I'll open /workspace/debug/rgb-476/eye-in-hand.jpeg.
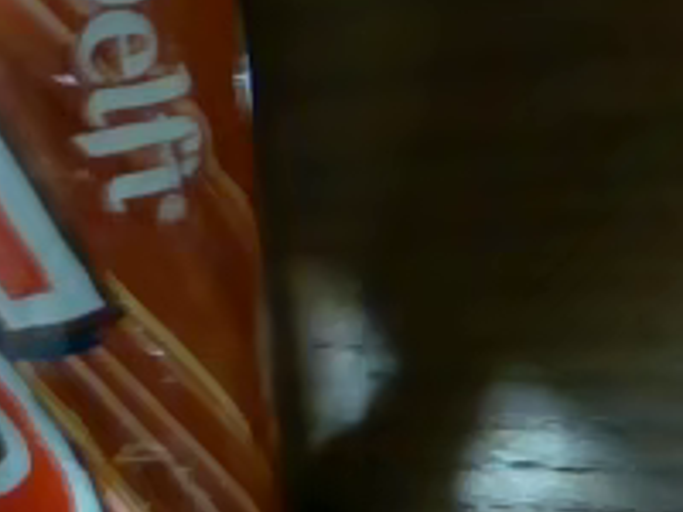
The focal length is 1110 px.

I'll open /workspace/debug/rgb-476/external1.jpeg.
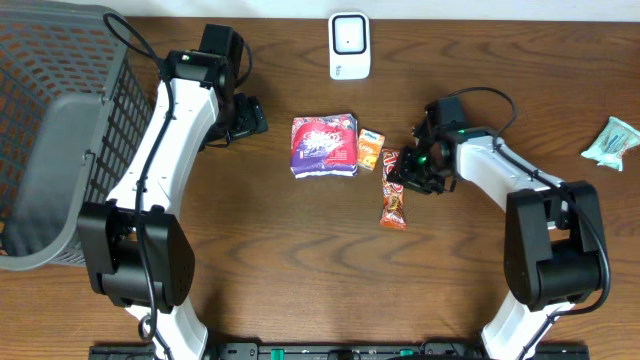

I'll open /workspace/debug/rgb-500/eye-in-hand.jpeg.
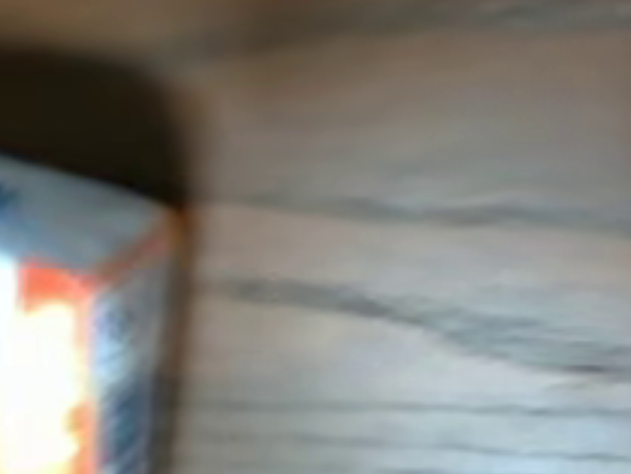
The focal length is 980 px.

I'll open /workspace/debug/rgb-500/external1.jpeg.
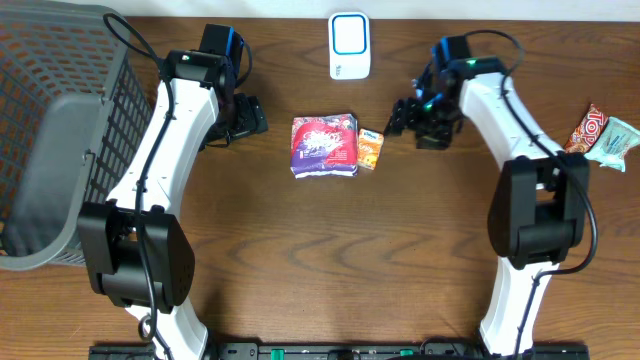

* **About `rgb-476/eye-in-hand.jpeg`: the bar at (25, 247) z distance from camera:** 2.8 in
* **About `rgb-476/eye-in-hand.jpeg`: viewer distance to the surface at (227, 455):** 3.1 in
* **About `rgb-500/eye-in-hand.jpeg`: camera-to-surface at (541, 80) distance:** 4.8 in
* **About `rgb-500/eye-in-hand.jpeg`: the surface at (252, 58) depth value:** 5.2 in
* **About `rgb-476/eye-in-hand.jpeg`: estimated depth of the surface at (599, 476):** 3.5 in
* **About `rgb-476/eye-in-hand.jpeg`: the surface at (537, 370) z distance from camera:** 3.4 in
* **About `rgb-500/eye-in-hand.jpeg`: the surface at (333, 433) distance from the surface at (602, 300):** 1.8 in
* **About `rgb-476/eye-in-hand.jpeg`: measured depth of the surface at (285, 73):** 3.1 in
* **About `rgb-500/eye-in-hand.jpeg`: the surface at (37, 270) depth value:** 4.9 in
